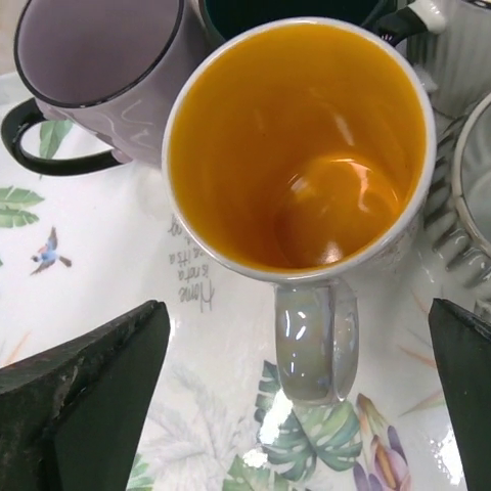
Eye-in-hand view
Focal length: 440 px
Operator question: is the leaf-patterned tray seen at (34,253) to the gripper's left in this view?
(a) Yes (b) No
(a) Yes
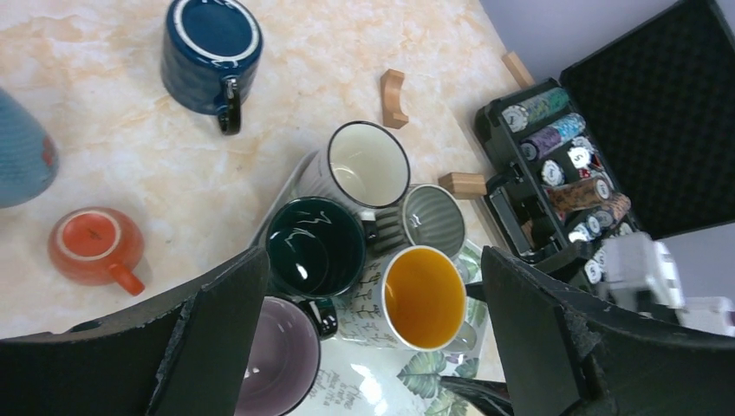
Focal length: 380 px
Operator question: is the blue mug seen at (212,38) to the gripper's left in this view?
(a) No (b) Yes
(b) Yes
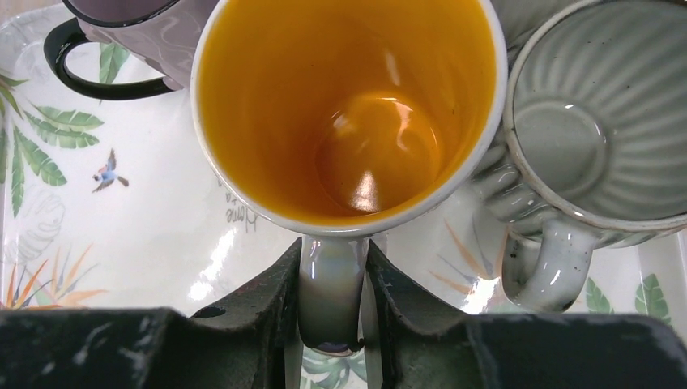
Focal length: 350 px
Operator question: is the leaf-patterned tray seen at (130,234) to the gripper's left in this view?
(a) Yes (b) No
(a) Yes
